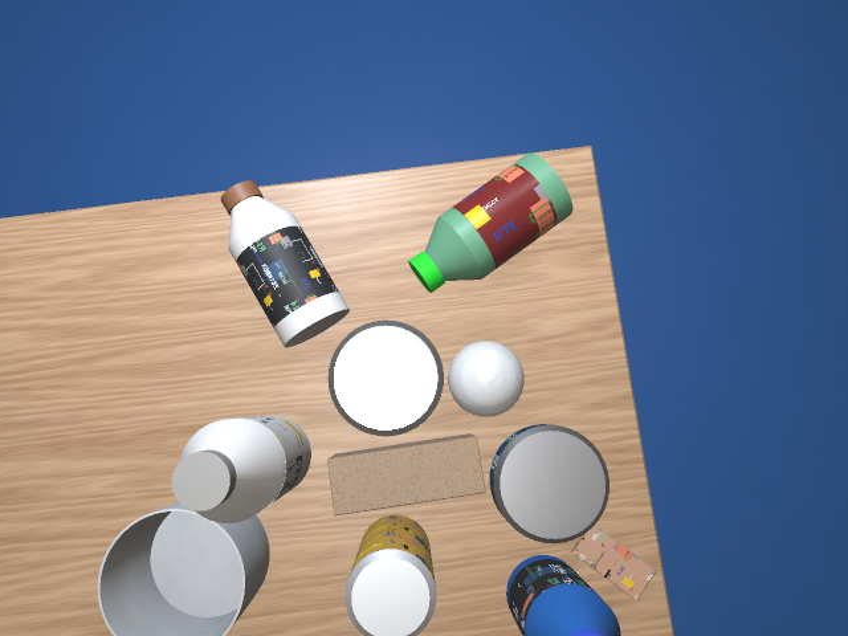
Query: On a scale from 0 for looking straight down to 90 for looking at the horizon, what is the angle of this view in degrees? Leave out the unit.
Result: 7
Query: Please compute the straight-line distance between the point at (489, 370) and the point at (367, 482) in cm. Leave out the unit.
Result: 11.6
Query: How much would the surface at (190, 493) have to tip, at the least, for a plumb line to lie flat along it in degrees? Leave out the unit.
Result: 90
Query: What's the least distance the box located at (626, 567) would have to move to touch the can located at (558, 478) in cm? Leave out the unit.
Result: 0.5
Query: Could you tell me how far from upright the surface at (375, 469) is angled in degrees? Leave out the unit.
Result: 90
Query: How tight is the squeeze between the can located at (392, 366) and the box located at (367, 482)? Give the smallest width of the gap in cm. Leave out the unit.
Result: 1.1
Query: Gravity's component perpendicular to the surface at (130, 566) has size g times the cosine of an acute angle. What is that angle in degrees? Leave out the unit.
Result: 89
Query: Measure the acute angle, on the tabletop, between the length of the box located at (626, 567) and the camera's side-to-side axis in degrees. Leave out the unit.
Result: 36
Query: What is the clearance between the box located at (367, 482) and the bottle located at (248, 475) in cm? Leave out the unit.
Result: 1.9
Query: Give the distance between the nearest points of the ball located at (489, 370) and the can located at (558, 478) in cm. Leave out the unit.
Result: 1.9
